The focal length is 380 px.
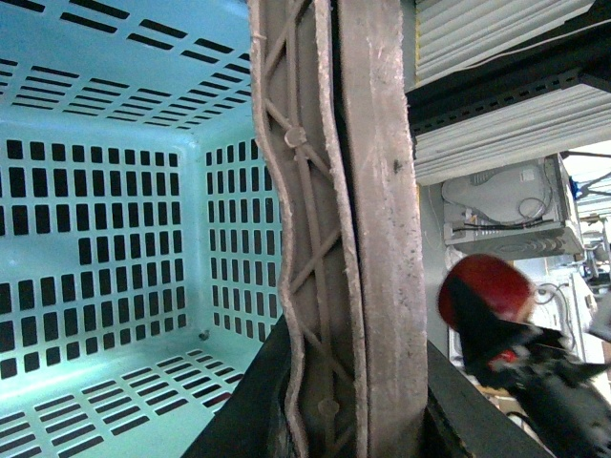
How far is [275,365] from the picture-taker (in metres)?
0.073

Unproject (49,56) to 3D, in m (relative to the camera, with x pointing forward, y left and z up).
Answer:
(0.194, 0.132, 0.091)

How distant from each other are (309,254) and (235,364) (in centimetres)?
28.4

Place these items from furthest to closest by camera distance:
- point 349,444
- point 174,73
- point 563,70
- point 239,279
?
1. point 563,70
2. point 239,279
3. point 174,73
4. point 349,444

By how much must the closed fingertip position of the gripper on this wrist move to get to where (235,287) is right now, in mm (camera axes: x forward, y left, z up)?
(243, 73, -28)

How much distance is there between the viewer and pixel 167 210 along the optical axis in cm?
35.3

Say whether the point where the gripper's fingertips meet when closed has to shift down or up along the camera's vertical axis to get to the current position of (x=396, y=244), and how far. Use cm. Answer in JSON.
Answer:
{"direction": "up", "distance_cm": 1.9}

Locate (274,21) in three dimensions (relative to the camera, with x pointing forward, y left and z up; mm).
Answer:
(77, 6, 43)

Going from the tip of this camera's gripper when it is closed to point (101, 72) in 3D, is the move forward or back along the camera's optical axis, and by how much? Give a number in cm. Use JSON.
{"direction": "forward", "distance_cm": 11.6}

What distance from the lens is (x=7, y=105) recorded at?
9.68 inches

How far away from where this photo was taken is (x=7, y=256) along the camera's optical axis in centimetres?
26.7

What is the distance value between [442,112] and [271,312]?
0.583 metres

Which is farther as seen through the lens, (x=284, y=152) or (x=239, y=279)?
(x=239, y=279)

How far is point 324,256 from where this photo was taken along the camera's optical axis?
2.93 inches

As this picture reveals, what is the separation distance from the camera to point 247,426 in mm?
61

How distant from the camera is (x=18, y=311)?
0.895ft

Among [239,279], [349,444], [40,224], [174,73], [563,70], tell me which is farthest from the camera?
[563,70]

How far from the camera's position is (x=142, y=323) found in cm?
33.7

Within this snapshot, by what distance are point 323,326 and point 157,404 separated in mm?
257

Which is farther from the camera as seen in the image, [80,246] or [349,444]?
[80,246]

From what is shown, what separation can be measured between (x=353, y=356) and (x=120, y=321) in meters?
0.308

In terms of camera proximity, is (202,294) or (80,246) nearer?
(80,246)

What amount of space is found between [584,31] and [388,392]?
740mm

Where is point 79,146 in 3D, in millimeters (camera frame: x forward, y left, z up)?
(291, 174, 67)

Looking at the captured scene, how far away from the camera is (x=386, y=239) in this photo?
69 millimetres

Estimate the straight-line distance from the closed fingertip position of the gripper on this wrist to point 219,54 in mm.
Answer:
178

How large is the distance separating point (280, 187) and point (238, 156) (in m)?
0.263
